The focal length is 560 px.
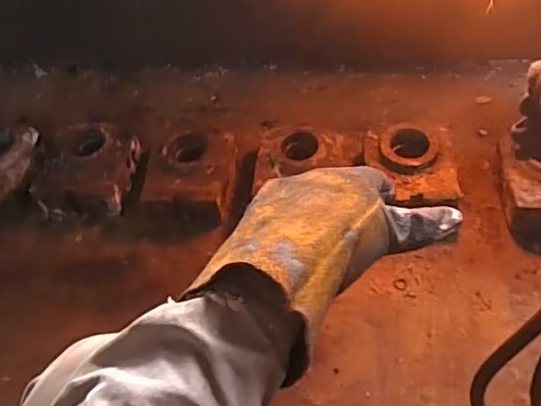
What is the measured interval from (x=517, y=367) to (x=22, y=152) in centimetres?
90.9

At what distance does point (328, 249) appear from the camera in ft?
1.182

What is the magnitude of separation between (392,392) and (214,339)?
580 millimetres

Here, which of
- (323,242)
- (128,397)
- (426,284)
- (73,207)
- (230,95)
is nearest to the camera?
(128,397)

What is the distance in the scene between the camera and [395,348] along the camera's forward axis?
33.89 inches

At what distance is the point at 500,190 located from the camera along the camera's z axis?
97.9cm

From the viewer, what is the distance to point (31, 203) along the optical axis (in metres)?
0.997

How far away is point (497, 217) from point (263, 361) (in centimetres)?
73.7

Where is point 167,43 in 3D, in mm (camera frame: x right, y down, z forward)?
(-232, -358, 1232)

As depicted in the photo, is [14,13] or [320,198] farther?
[14,13]

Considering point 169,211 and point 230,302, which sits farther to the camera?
point 169,211

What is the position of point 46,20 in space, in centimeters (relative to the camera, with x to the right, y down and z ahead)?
(-50.6, -41.4, 124.2)

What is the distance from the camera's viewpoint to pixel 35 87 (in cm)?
120.5

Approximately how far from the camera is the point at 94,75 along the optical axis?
122.7 cm

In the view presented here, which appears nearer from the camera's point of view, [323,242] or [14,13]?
[323,242]

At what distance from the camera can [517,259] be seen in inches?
36.25

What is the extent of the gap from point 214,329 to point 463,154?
0.818m

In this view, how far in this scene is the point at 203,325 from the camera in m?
0.334

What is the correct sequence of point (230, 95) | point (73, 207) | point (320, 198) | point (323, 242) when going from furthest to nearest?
point (230, 95) → point (73, 207) → point (320, 198) → point (323, 242)

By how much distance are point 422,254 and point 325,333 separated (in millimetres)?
213

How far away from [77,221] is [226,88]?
416mm

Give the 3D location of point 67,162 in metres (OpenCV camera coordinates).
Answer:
(-0.374, -0.076, 1.029)

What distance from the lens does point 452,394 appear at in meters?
0.821
